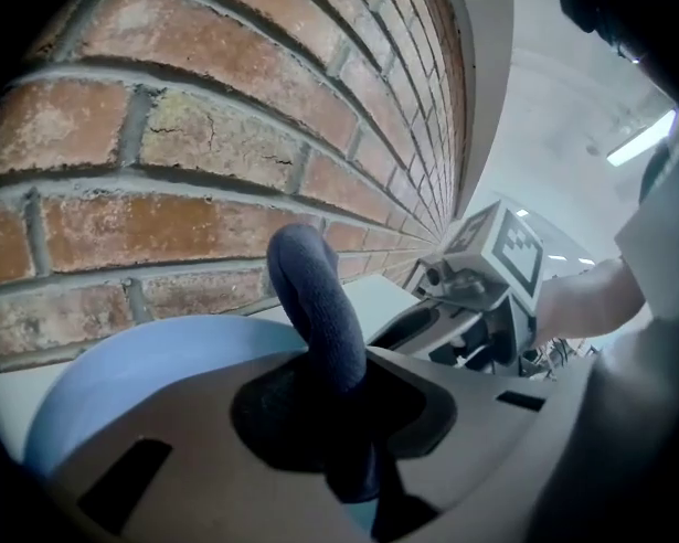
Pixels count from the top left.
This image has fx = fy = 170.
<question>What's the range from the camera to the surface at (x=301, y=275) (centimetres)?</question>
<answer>about 8.1 centimetres</answer>
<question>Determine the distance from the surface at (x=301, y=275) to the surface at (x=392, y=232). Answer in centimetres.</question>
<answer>about 36.6 centimetres</answer>
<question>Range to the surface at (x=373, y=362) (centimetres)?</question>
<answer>about 8.1 centimetres</answer>
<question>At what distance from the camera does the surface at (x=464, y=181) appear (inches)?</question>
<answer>about 39.6 inches</answer>
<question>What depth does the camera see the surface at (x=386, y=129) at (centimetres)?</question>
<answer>about 18.2 centimetres</answer>
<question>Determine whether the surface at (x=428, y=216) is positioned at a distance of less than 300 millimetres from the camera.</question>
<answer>no</answer>
